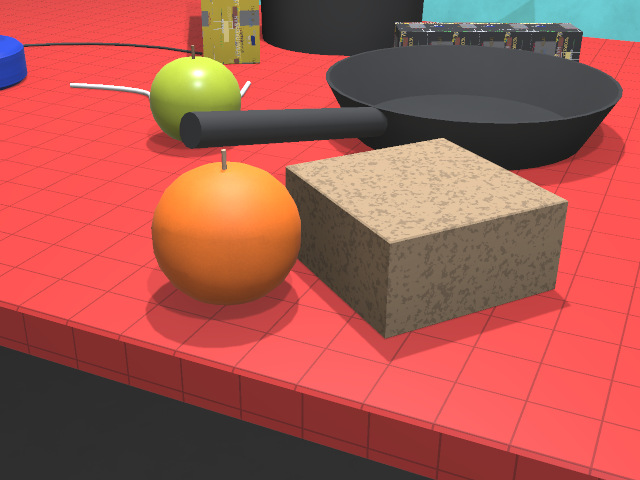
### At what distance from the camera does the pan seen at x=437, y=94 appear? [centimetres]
Depth: 79.0 centimeters.

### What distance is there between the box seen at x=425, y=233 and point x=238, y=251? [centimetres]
The distance is about 9.0 centimeters.

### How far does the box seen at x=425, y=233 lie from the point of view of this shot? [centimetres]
I'd estimate 40.0 centimeters.

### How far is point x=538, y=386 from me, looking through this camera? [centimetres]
I'd estimate 38.0 centimeters.

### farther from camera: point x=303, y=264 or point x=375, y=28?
Point x=375, y=28 is further.

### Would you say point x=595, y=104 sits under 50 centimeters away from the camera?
no

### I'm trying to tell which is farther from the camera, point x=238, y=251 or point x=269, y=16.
The farther one is point x=269, y=16.

